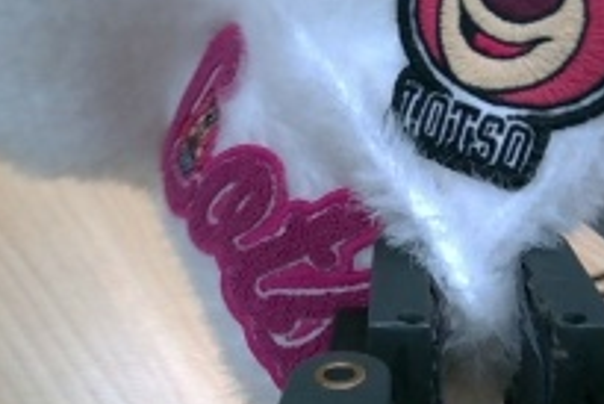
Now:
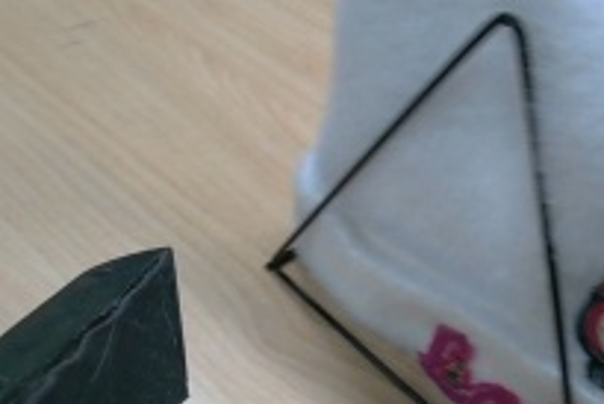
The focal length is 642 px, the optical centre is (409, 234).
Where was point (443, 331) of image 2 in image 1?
out of view
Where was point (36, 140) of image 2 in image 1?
out of view
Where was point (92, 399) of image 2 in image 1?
on the gripper
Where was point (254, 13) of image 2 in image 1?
hidden
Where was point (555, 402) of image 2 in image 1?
out of view
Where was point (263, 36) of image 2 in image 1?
hidden
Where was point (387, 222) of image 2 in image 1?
out of view
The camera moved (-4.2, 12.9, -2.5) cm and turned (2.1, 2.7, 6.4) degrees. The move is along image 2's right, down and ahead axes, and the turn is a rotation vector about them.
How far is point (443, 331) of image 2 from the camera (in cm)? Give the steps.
Same point in image 1: out of view, so can't triangulate
Estimated depth ≈ 25.5 cm
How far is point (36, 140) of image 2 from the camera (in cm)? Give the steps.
Same point in image 1: out of view, so can't triangulate
Estimated depth ≈ 36.7 cm
